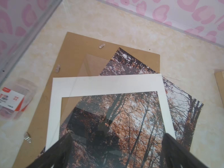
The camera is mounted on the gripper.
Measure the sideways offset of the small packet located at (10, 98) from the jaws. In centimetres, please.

Approximately 22.2 centimetres left.

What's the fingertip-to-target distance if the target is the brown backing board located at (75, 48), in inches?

It's 10.8 inches.

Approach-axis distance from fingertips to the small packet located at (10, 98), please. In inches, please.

4.3 inches more.

